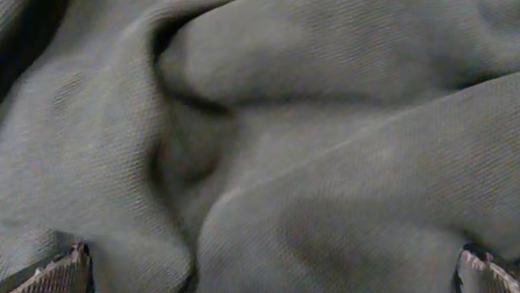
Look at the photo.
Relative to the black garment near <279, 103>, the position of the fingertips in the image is lower.
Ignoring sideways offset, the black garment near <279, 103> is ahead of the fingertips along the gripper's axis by 0.029 meters.
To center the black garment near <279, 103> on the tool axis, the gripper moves 0.001 meters to the right and 0.031 meters up.
